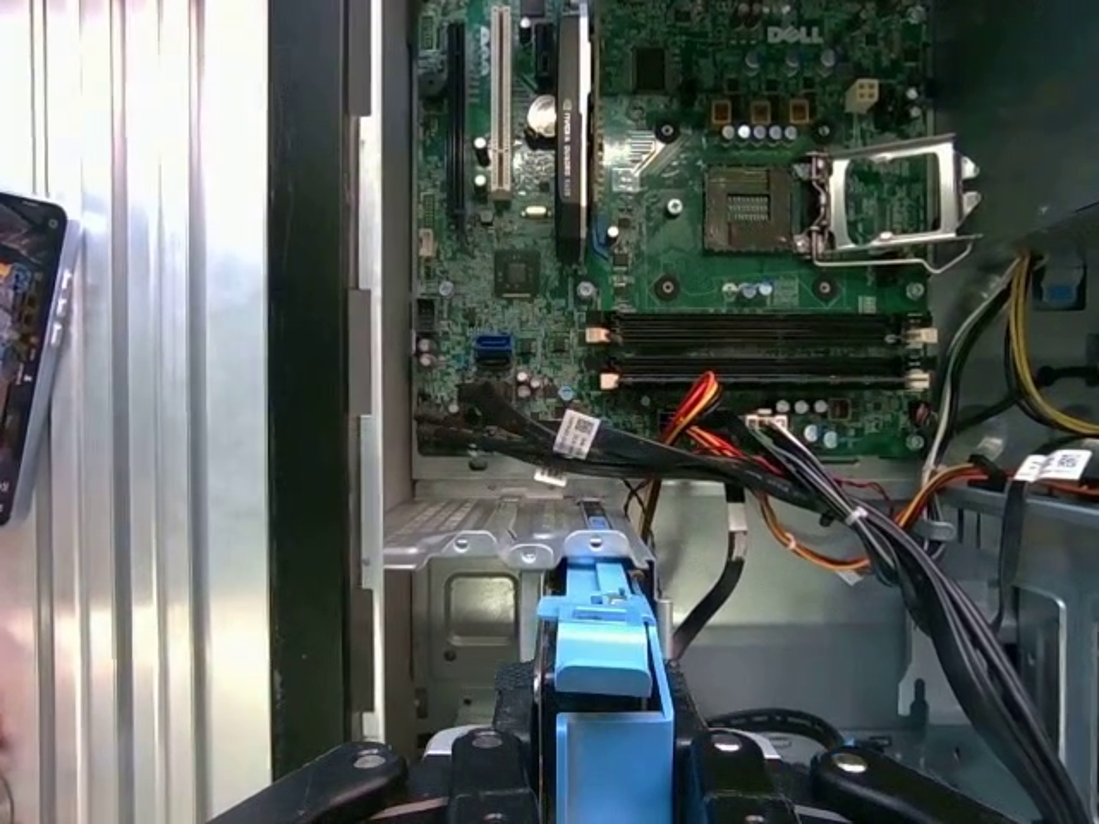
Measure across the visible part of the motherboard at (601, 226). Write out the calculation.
Physical span ≈ 23.6 cm
Edges: (415, 224), (922, 230)
Apparent span = √((922 - 415)² + (230 - 224)²) = 507 px
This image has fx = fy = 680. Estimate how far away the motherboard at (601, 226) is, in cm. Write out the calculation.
Depth = focal length × physical span / apparent span = 680 × 23.6 / 507 = 31.7 cm
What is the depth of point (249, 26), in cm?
34.1
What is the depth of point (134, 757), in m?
0.35
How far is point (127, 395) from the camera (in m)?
0.34
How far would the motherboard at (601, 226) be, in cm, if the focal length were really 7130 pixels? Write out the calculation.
Depth = focal length × physical span / apparent span = 7130 × 23.6 / 507 = 331.9 cm
